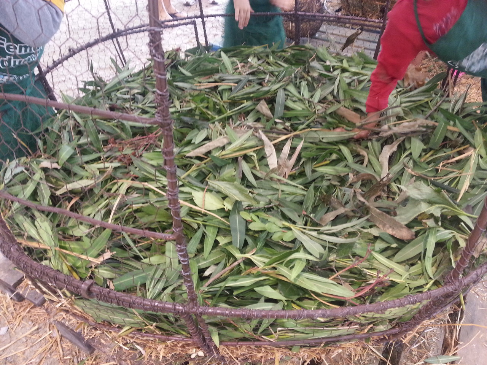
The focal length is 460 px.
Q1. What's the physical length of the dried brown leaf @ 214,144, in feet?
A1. 0.7 feet.

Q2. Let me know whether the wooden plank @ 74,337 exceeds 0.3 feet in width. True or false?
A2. False.

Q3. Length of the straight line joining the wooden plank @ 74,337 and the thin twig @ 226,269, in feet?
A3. 2.0 feet.

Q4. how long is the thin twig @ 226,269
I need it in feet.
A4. 0.6 feet.

